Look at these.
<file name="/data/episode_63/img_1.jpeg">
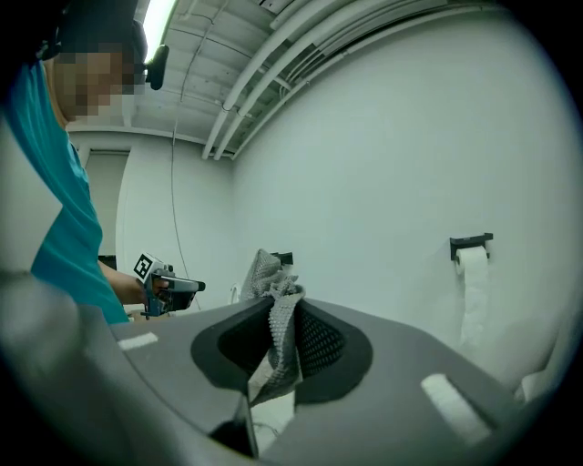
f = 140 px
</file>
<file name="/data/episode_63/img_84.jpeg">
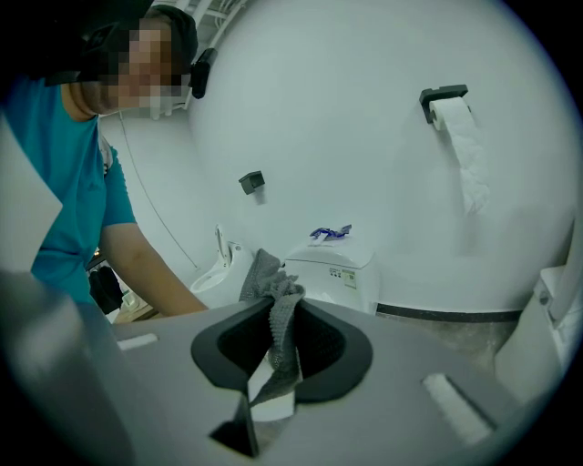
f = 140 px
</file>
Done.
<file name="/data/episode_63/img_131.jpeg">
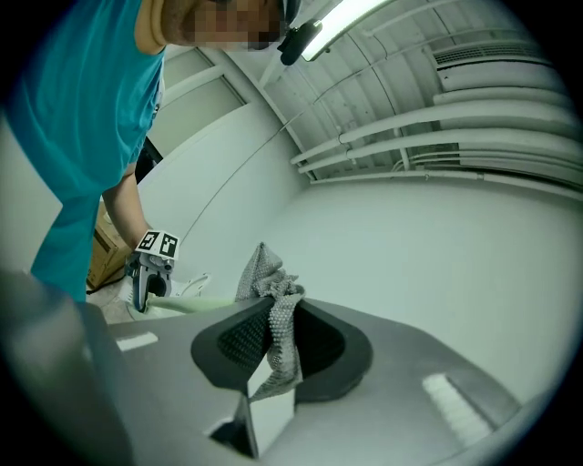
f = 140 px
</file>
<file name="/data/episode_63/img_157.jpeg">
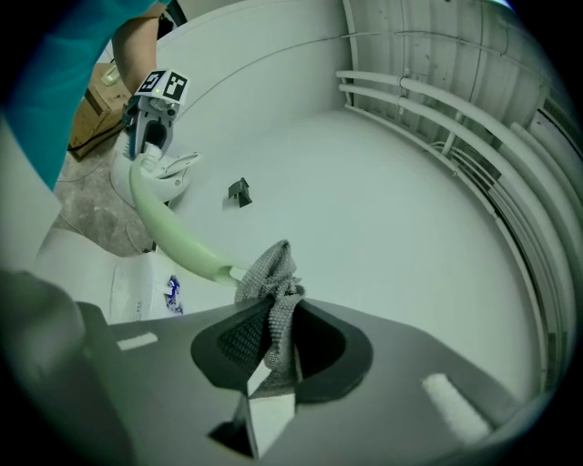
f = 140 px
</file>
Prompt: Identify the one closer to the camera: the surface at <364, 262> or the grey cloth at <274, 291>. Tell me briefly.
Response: That would be the grey cloth at <274, 291>.

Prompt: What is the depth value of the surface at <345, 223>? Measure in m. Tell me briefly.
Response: Roughly 0.660 m from the viewpoint.

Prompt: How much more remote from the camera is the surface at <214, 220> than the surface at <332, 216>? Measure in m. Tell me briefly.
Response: About 0.208 m.

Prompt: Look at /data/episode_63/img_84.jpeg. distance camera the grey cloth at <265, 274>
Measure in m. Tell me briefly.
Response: It's roughly 0.116 m from the lens.

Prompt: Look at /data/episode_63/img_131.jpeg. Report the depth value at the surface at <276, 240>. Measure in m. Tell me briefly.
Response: It's about 1.463 m away.

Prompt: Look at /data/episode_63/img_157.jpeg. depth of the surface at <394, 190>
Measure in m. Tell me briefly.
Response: Roughly 0.676 m.

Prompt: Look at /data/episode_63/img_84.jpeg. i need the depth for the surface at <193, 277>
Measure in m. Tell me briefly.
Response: Somewhere near 1.538 m.

